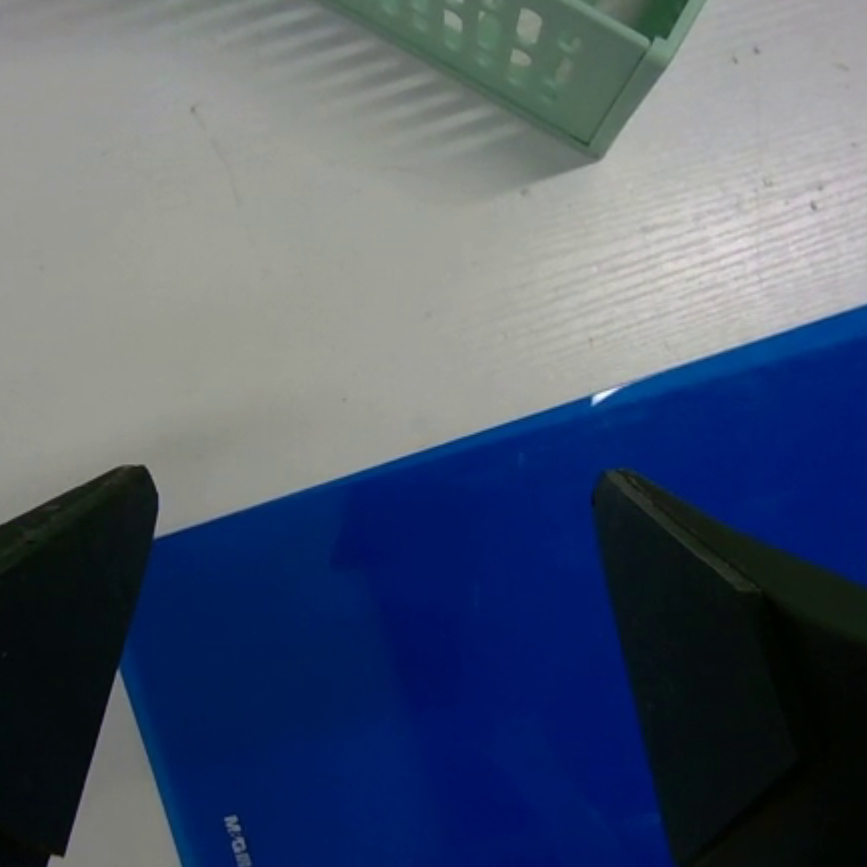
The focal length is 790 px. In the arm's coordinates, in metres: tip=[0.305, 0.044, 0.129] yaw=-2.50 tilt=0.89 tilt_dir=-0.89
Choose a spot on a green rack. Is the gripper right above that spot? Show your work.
Green rack: pixel (567, 59)
Going straight down, the gripper lands at: (408, 446)
Error right in the picture: about 0.050 m
Error up in the picture: about 0.111 m
Picture right, in the arm's axes = (cos(yaw), sin(yaw)) = (cos(-2.50), sin(-2.50)) = (-0.801, -0.598)
Picture up, in the arm's axes = (-sin(yaw), cos(yaw)) = (0.598, -0.801)
Move = error right * picture right + error up * picture up = 0.050 * (-0.801, -0.598) + 0.111 * (0.598, -0.801) = (0.026, -0.119) m
New position = tip + move = (0.305, 0.044) + (0.026, -0.119) = (0.331, -0.075) m
Distance to move = sqrt(0.026^2 + (-0.119)^2) = 0.122 m
Lined up (within 0.02 m)? 0.122 >= 0.02, so no
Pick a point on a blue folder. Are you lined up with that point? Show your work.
Blue folder: pixel (377, 679)
Going straight down, the gripper lands at: (408, 446)
Error right in the picture: about -0.012 m
Error up in the picture: about -0.085 m
Picture right, in the arm's axes = (cos(yaw), sin(yaw)) = (cos(-2.50), sin(-2.50)) = (-0.801, -0.598)
Picture up, in the arm's axes = (-sin(yaw), cos(yaw)) = (0.598, -0.801)
Move = error right * picture right + error up * picture up = -0.012 * (-0.801, -0.598) + (-0.085) * (0.598, -0.801) = (-0.041, 0.075) m
New position = tip + move = (0.305, 0.044) + (-0.041, 0.075) = (0.264, 0.119) m
Distance to move = sqrt((-0.041)^2 + 0.075^2) = 0.085 m
Lined up (within 0.02 m)? 0.085 >= 0.02, so no
